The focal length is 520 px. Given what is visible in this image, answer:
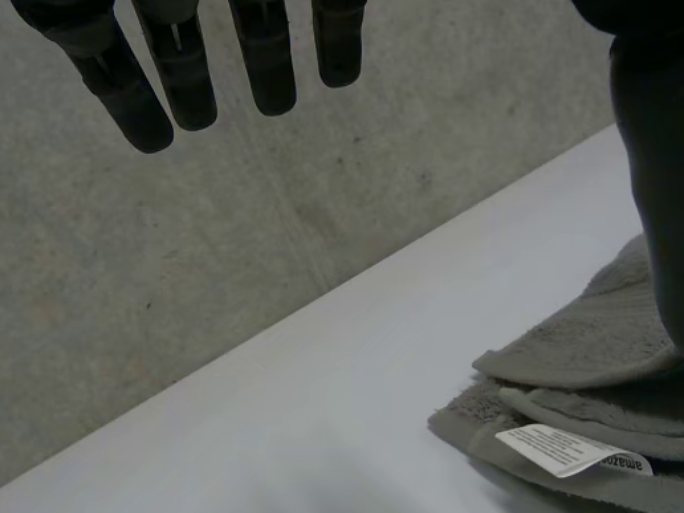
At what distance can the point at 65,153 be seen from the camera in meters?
0.585

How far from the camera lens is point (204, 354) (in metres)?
0.654

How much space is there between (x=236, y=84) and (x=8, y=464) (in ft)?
1.685

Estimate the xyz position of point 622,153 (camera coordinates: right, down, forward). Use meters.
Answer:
(0.393, -0.145, 0.722)

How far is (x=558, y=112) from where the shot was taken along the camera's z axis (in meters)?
0.876

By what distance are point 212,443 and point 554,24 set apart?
0.831 m

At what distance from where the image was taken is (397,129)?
2.470ft

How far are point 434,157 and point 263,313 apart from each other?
0.342 metres

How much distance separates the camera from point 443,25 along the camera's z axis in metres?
0.775

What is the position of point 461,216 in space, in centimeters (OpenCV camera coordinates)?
(17.9, -5.9, 77.4)

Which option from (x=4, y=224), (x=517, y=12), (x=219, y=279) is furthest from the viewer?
(x=517, y=12)

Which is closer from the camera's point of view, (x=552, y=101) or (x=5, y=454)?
(x=5, y=454)

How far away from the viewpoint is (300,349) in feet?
1.832

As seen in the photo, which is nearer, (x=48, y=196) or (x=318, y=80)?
(x=48, y=196)

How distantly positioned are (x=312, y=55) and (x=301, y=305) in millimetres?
332

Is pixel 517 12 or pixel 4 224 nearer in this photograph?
pixel 4 224

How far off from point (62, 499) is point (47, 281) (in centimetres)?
23.8

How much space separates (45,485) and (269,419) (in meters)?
0.262

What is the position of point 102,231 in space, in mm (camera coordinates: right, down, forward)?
(-275, -29, 604)

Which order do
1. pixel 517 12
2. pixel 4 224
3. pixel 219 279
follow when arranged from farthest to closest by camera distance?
pixel 517 12
pixel 219 279
pixel 4 224

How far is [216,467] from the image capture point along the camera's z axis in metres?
0.395

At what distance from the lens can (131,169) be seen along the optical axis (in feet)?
2.013

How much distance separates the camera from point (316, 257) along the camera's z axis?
28.00 inches
